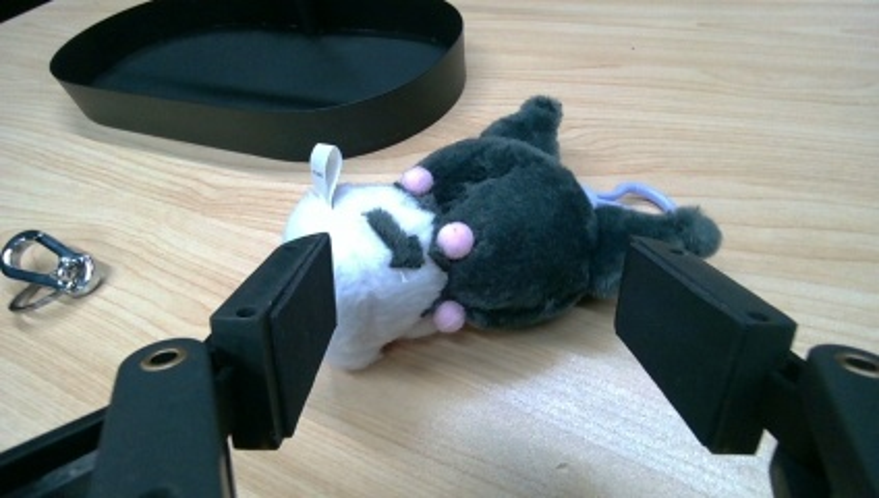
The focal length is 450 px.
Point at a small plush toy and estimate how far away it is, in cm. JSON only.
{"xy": [477, 243], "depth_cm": 13.1}
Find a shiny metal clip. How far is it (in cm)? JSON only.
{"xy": [75, 277], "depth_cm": 19.1}
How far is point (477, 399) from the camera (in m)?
0.141
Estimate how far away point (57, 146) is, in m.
0.287
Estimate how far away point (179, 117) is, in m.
0.252
